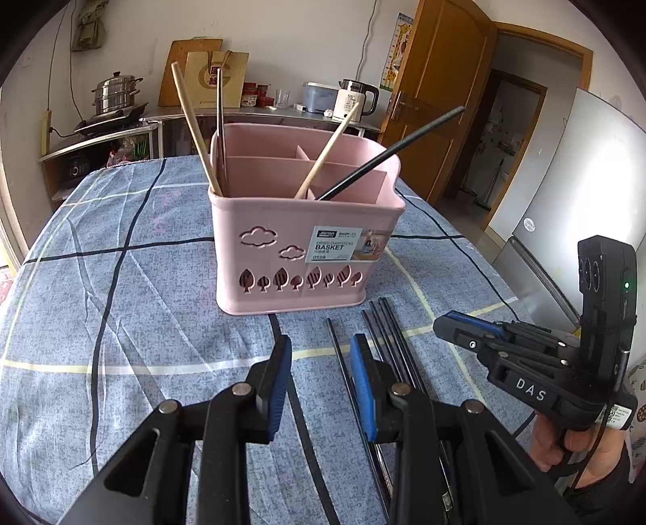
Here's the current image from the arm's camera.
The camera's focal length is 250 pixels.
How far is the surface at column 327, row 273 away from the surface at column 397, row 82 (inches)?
approx. 53.2 inches
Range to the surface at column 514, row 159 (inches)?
approx. 101.9 inches
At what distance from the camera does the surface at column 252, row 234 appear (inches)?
approx. 6.4 inches
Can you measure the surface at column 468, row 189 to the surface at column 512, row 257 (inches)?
approx. 111.4 inches
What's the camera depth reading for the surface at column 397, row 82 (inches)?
approx. 38.3 inches
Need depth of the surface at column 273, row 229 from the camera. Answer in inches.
approx. 6.5 inches
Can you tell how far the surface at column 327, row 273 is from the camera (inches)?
approx. 8.3 inches
